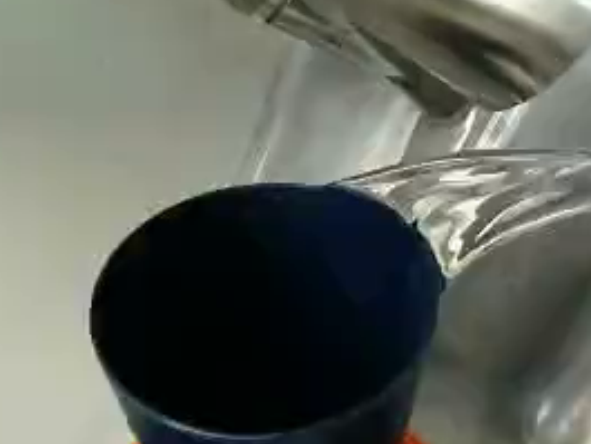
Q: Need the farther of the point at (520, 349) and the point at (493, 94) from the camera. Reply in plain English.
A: Checking the point at (520, 349) against the point at (493, 94), the farther from the camera turns out to be the point at (520, 349).
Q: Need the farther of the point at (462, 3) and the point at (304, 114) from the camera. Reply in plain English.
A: Checking the point at (462, 3) against the point at (304, 114), the farther from the camera turns out to be the point at (304, 114).
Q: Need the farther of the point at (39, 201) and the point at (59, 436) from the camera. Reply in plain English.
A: Checking the point at (39, 201) against the point at (59, 436), the farther from the camera turns out to be the point at (59, 436).
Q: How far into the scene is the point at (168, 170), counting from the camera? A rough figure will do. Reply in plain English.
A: The point at (168, 170) is at a depth of 455 mm.
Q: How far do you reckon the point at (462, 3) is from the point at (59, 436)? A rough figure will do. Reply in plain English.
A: Measured in 3D, the distance from the point at (462, 3) to the point at (59, 436) is 518 mm.
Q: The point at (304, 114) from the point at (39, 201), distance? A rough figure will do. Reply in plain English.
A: The distance of the point at (304, 114) from the point at (39, 201) is about 220 mm.
